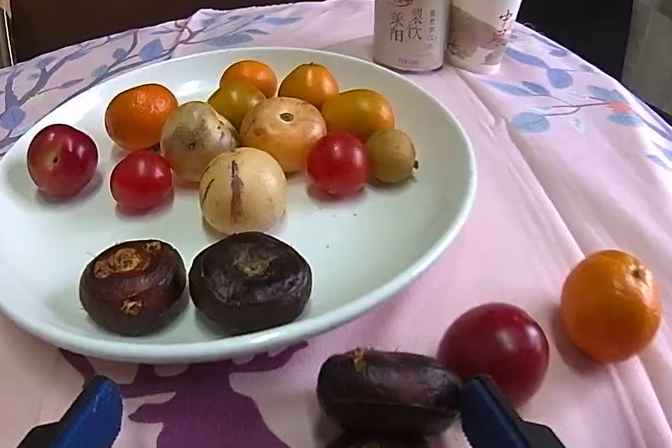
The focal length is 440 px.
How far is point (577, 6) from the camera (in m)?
0.924
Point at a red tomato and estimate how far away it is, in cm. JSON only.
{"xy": [337, 168], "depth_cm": 19.8}
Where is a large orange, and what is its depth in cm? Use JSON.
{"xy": [612, 298], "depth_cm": 12.9}
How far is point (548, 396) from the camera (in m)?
0.141
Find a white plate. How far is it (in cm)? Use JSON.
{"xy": [368, 245], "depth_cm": 18.6}
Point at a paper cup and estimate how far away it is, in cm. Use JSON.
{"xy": [482, 3], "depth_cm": 28.7}
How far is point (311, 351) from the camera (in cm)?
16.1
